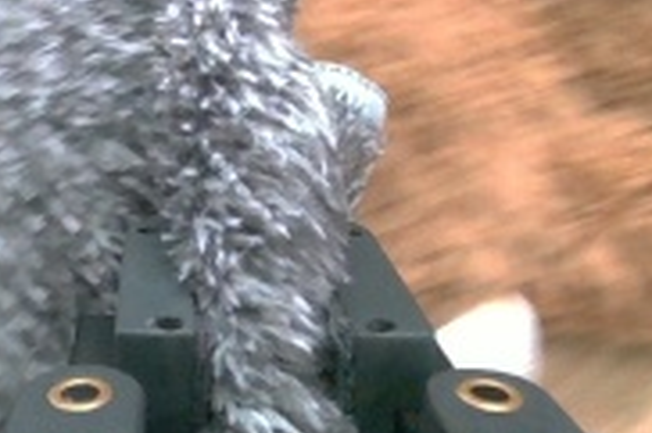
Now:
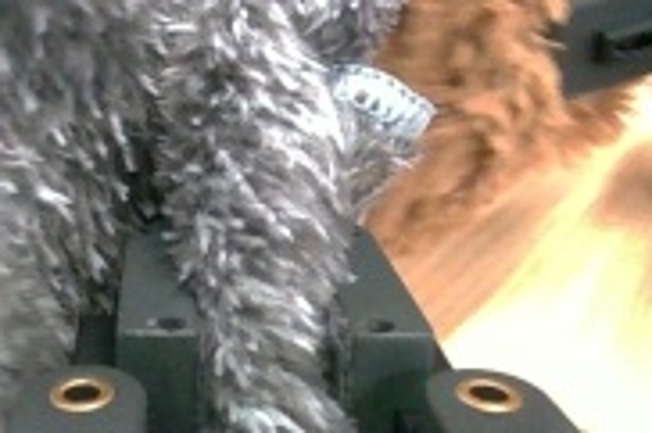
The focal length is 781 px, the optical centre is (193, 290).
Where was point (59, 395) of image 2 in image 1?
on the gripper
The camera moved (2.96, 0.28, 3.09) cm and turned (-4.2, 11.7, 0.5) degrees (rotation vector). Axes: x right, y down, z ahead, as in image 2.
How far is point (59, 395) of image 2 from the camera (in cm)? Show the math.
Match in image 1: it moves with the camera, so can't triangulate
Depth ≈ 7.6 cm
